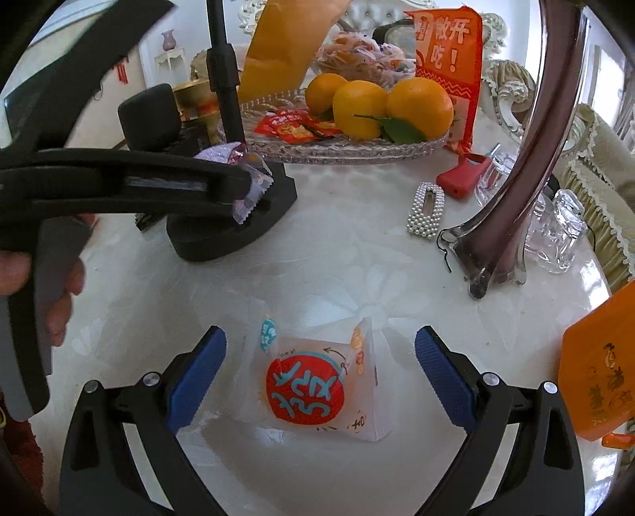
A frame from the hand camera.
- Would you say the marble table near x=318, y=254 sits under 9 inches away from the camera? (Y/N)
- Y.
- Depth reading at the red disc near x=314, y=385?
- Roughly 4.1 inches.
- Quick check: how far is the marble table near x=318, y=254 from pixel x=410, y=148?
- Roughly 5.1 inches.
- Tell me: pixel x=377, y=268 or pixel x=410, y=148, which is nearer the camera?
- I'd say pixel x=377, y=268.
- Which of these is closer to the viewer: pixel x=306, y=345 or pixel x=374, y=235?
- pixel x=306, y=345
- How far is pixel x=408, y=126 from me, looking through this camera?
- Around 8.0 inches.
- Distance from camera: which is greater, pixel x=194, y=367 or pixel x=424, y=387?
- Pixel x=424, y=387 is farther.
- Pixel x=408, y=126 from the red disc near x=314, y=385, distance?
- Somewhere around 9.1 inches.
